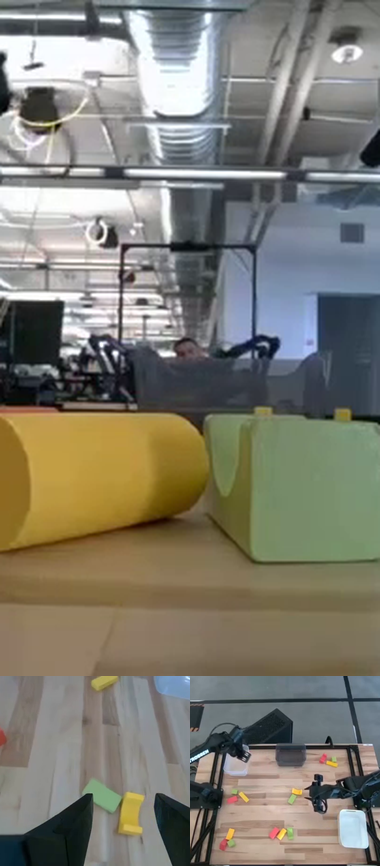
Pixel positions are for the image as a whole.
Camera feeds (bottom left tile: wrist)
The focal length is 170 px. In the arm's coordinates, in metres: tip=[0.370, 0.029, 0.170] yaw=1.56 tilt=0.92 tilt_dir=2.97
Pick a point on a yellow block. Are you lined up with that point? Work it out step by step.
Yellow block: at (130, 813)
Where the gripper would land if it went straight down: (92, 843)
Error right in the picture ≈ 0.058 m
Error up in the picture ≈ 0.046 m
Picture right, in the arm's axes = (cos(yaw), sin(yaw)) = (cos(1.56), sin(1.56)) = (0.011, 1.000)
Picture up, in the arm's axes = (-sin(yaw), cos(yaw)) = (-1.000, 0.011)
Move = error right × picture right + error up × picture up = 0.058 × (0.011, 1.000) + 0.046 × (-1.000, 0.011) = (-0.045, 0.059) m
Target = tip + move = (0.370, 0.029) + (-0.045, 0.059) = (0.325, 0.088) m
Distance to move = √((-0.045)² + 0.059²) = 0.074 m
Lined up (within 0.02 m)? 0.074 ≥ 0.02, so no
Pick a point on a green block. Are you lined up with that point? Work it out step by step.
Green block: at (103, 795)
Where the gripper would land if it went straight down: (92, 843)
Error right in the picture ≈ 0.011 m
Error up in the picture ≈ 0.072 m
Picture right, in the arm's axes = (cos(yaw), sin(yaw)) = (cos(1.56), sin(1.56)) = (0.011, 1.000)
Picture up, in the arm's axes = (-sin(yaw), cos(yaw)) = (-1.000, 0.011)
Move = error right × picture right + error up × picture up = 0.011 × (0.011, 1.000) + 0.072 × (-1.000, 0.011) = (-0.072, 0.012) m
Target = tip + move = (0.370, 0.029) + (-0.072, 0.012) = (0.298, 0.041) m
Distance to move = √((-0.072)² + 0.012²) = 0.073 m
Lined up (within 0.02 m)? 0.073 ≥ 0.02, so no
